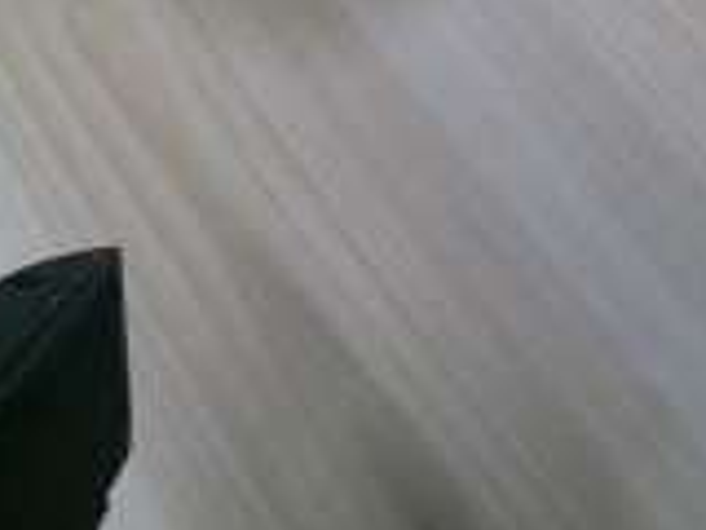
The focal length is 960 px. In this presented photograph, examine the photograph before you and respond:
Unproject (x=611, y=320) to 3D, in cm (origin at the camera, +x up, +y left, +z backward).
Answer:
(-0.8, -4.0, -14.6)

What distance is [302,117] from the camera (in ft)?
0.509

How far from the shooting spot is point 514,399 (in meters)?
0.143

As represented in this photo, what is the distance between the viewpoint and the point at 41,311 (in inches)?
3.25

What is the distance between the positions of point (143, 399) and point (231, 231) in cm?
2.9

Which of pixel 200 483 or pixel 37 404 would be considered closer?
pixel 37 404

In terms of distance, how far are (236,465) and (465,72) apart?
2.83 inches

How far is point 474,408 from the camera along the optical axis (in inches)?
5.63

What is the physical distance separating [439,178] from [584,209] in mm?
23

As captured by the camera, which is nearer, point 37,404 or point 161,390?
point 37,404

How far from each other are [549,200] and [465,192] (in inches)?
0.52

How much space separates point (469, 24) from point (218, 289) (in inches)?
2.37

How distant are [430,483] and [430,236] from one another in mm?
37

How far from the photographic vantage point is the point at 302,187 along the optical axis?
0.152m

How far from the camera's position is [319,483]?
0.141 metres

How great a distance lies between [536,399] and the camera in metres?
0.143

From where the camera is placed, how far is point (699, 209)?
0.149 metres

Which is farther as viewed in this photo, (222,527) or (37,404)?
(222,527)

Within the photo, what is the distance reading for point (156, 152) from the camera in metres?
0.154

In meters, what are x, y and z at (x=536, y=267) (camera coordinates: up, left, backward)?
(0.000, -0.028, -0.148)

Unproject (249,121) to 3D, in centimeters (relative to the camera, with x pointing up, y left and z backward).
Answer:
(2.3, 1.7, -15.5)
